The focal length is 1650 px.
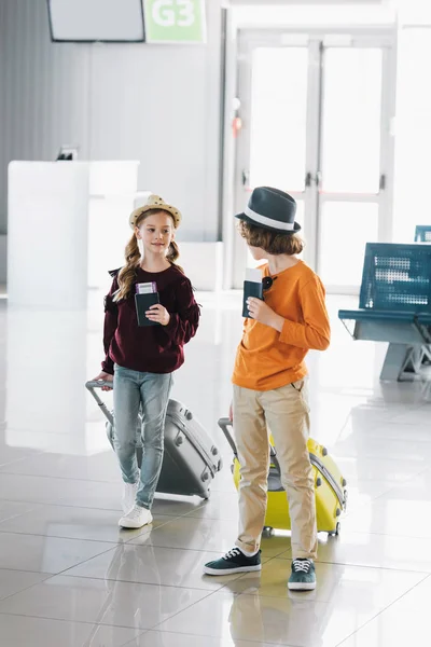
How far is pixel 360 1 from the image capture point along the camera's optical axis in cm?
2405

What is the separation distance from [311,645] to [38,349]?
10.4m

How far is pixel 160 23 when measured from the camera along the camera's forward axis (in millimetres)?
24747

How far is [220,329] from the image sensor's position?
1760 centimetres

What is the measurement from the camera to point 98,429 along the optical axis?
380 inches

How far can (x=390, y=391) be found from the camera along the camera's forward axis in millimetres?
12145

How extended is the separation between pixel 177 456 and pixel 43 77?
1954 cm

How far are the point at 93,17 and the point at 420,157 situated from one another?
17.8 feet

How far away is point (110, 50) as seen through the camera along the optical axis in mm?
25488

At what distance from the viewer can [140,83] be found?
25510 millimetres

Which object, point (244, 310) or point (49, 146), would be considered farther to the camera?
point (49, 146)

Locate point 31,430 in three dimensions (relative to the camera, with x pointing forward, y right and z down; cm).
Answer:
(960, -107, 62)

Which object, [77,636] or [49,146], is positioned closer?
[77,636]

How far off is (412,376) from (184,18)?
12678 mm

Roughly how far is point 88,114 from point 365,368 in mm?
12825

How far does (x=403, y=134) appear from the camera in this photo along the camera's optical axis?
82.6 feet

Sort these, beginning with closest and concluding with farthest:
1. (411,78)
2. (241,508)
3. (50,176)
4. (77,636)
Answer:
(77,636)
(241,508)
(50,176)
(411,78)

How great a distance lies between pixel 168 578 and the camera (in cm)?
562

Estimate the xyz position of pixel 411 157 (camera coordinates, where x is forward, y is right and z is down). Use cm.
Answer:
(2534, 300, -254)

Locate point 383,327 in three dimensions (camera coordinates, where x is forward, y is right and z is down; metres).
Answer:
(12.60, 1.28, 0.03)

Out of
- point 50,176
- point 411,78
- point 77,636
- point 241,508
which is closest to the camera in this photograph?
point 77,636

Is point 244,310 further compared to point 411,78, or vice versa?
point 411,78

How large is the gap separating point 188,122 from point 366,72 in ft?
9.32
